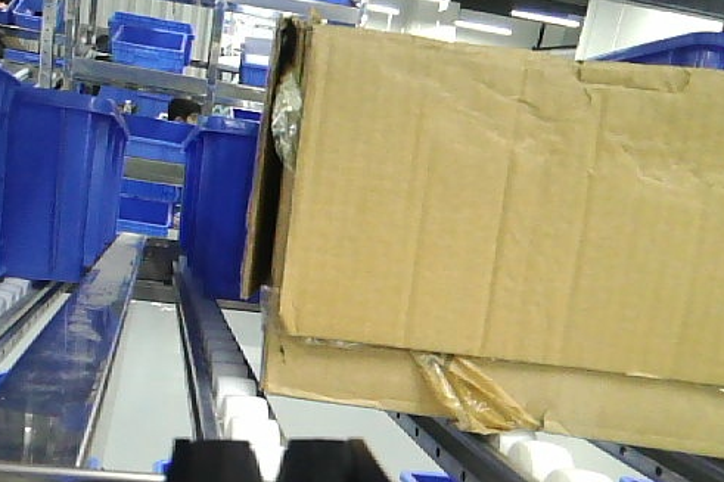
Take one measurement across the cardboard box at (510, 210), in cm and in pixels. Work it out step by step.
Actual size ~ 19.4 cm
Edge pixels: (486, 431), (528, 52)
Size in pixels = sqrt((528 - 486)**2 + (431 - 52)**2) = 381 px
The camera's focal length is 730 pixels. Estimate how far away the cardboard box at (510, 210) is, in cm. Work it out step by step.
Depth = focal length * actual size / size in pixels = 730 * 19.4 / 381 = 37.2 cm
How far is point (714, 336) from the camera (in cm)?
37.4
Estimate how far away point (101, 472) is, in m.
0.197
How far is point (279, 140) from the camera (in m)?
0.371
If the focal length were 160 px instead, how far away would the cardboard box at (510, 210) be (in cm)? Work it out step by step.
Depth = focal length * actual size / size in pixels = 160 * 19.4 / 381 = 8.1 cm
